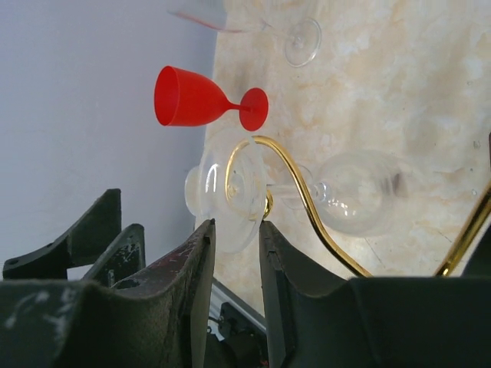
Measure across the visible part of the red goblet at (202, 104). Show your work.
Real size ~ 18.2 cm
Endpoints: (154, 92), (264, 120)
Size in the image = sqrt((264 - 154)**2 + (120 - 92)**2) = 114 px
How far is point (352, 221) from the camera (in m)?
0.393
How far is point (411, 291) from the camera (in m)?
0.034
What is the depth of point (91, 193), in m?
0.585
